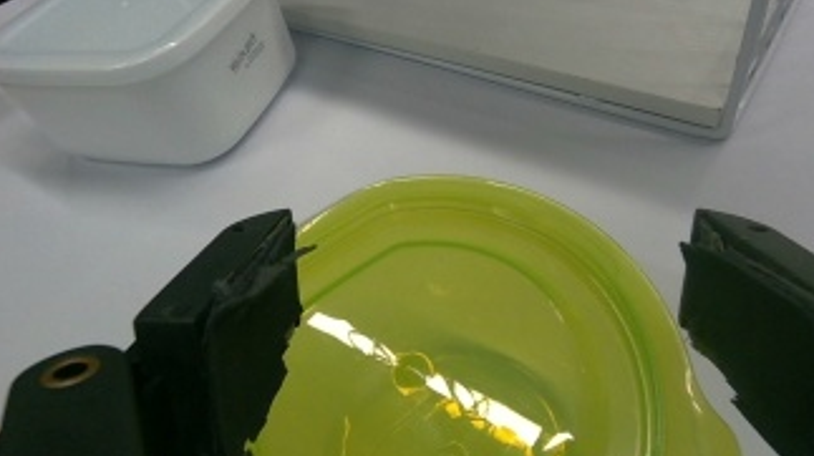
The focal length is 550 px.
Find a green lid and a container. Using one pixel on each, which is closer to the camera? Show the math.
Green lid: pixel (490, 394), depth ≈ 14.8 cm
Container: pixel (144, 61), depth ≈ 22.1 cm
Compare the depths: 14.8 < 22.1
Closer to the camera: green lid
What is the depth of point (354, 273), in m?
0.17
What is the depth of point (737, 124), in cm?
22.2
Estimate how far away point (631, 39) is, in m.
0.26
